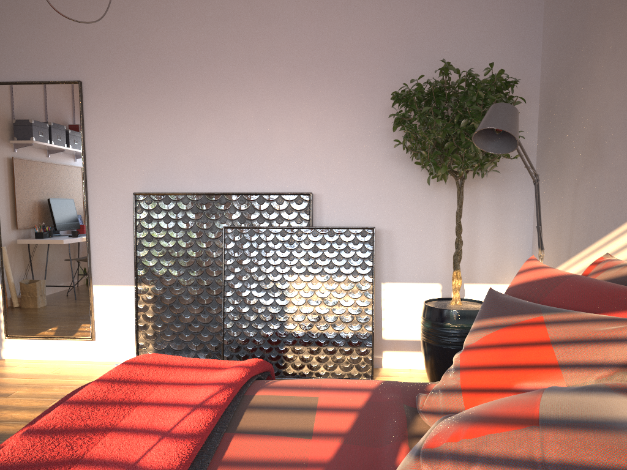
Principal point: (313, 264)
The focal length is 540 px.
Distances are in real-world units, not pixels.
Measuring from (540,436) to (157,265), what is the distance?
323 centimetres

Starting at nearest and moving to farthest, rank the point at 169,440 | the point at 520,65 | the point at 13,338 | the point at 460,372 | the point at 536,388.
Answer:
1. the point at 169,440
2. the point at 536,388
3. the point at 460,372
4. the point at 520,65
5. the point at 13,338

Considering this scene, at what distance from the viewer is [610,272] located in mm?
1948

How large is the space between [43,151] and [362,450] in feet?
11.2

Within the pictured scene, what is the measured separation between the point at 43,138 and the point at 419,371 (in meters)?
3.13

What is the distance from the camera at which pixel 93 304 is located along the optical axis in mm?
3986

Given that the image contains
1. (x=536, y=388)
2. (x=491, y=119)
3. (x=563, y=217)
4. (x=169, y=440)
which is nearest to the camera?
(x=169, y=440)

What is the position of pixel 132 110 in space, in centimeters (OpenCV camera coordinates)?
(-126, -108, 379)

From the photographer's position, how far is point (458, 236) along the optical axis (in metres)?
3.35

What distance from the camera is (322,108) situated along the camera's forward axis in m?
3.68

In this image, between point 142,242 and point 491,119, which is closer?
point 491,119

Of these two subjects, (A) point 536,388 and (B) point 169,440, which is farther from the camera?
(A) point 536,388

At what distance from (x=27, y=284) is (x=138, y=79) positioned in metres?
1.70

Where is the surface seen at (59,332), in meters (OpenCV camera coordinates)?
(-1.88, 0.50, 4.01)

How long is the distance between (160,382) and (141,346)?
6.97 feet

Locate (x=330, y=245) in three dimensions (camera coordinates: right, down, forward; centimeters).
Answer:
(11, -13, 362)

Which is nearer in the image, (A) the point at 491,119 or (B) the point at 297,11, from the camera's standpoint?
(A) the point at 491,119

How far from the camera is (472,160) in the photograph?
119 inches

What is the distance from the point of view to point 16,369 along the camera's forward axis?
3821 mm

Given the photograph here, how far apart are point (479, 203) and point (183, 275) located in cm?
210

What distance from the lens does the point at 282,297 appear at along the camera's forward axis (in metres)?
3.64

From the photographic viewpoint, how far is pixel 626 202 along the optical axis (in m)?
2.40

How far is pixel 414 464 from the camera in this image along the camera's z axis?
1.04 m
